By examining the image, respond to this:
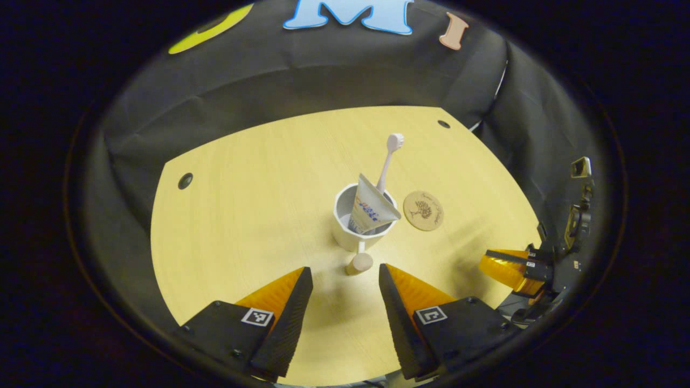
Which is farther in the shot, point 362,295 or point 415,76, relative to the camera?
point 415,76

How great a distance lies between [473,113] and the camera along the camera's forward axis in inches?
26.82

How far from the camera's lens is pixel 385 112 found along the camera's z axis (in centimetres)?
58.2

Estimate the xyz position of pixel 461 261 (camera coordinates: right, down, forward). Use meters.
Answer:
(0.260, 0.167, 0.293)

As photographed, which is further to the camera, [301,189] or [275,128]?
[275,128]

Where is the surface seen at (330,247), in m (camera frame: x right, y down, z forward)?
(-0.026, 0.107, 0.299)

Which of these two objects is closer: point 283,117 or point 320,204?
point 320,204

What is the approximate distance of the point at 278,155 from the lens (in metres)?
0.42

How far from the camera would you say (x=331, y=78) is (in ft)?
1.44

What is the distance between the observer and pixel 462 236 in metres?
0.33

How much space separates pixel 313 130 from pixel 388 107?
1.182 feet

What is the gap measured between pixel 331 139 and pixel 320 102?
0.661 feet

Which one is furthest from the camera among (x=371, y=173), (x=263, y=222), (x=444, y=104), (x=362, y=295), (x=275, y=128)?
(x=444, y=104)

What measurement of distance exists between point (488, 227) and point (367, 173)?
378mm

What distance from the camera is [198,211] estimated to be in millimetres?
303

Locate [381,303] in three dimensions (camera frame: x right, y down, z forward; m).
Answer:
(0.064, 0.217, 0.242)

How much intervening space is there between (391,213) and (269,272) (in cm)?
25.4

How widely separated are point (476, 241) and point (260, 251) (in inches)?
19.19

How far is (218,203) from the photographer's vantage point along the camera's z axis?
32.3 cm

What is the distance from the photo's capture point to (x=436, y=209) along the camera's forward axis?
0.36 meters

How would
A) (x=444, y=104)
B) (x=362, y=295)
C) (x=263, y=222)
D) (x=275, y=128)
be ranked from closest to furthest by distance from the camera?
(x=362, y=295) < (x=263, y=222) < (x=275, y=128) < (x=444, y=104)

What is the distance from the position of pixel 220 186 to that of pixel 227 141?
21.2 centimetres

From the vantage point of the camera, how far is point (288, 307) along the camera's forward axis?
77 millimetres
